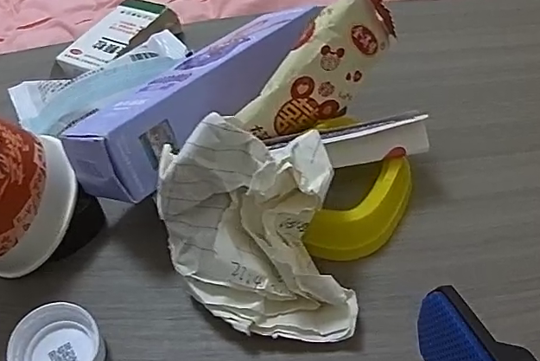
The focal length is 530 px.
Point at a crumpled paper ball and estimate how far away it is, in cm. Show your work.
Location: (255, 245)
Opposite edges: (169, 247), (312, 220)
Apparent size = sqrt((312 - 169)^2 + (247 - 220)^2) = 146 px
Real size: about 5.5 cm
Distance = focal length * real size / apparent size = 530 * 5.5 / 146 = 20.0 cm
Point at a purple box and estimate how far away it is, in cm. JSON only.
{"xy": [173, 102], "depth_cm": 22.3}
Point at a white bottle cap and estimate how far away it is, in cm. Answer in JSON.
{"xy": [56, 351], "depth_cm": 20.1}
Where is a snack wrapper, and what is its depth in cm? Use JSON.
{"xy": [324, 72], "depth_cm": 21.4}
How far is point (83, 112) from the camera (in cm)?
26.6
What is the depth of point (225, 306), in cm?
18.7
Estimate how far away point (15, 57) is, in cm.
40.6
